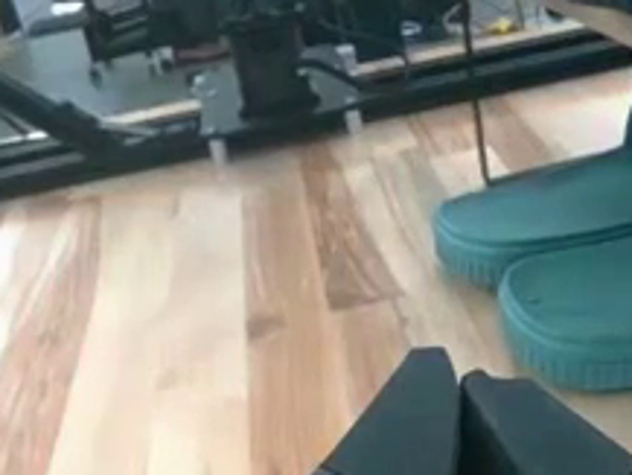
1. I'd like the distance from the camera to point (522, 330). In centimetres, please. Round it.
39 cm
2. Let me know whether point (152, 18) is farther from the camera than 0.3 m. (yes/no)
yes
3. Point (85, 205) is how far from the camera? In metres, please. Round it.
0.70 m
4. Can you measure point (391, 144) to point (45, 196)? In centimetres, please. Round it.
27 cm
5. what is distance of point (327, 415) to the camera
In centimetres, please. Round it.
41 cm
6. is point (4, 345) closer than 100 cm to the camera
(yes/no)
yes
